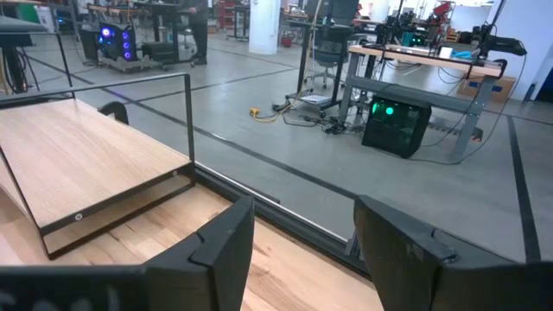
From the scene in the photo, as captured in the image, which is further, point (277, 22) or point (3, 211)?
point (277, 22)

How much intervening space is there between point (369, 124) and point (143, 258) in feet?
8.724

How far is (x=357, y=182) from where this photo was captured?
2.164 m

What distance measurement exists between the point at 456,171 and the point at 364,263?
261.4cm

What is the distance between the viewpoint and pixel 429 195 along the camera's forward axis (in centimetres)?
209.6

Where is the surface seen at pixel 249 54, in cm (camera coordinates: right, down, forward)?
(-53.4, -194.4, 534.8)

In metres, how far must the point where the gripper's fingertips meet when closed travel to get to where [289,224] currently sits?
0.275

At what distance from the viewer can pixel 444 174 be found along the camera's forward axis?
94.57 inches

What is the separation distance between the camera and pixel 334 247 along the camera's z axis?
0.342m

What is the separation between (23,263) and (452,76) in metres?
3.780

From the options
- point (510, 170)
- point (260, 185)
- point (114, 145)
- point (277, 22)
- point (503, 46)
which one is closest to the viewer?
point (114, 145)

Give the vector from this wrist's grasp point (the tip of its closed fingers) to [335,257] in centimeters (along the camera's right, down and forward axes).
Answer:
(6.0, 10.3, 23.0)

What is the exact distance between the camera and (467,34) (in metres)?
2.555

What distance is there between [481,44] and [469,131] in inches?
30.53

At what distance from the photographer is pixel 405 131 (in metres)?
2.556

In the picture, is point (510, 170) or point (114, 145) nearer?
point (114, 145)

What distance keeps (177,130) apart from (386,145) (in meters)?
2.025

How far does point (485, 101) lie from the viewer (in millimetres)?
2424

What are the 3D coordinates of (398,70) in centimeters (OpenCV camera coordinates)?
(155.0, -110.0, 355.7)

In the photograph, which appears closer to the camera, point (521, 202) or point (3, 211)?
point (3, 211)

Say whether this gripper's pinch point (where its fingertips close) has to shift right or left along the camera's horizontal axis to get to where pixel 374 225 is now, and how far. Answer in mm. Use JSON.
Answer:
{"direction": "right", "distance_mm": 20}

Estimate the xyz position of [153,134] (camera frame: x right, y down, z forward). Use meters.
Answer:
(-1.153, -0.207, 2.601)

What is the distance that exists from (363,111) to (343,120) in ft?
0.985

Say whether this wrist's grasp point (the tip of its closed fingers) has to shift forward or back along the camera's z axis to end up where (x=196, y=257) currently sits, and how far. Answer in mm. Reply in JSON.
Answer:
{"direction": "back", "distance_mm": 48}

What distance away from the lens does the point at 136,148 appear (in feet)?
1.486

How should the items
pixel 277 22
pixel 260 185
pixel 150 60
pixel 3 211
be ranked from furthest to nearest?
1. pixel 277 22
2. pixel 150 60
3. pixel 260 185
4. pixel 3 211

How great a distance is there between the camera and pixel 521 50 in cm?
230.0
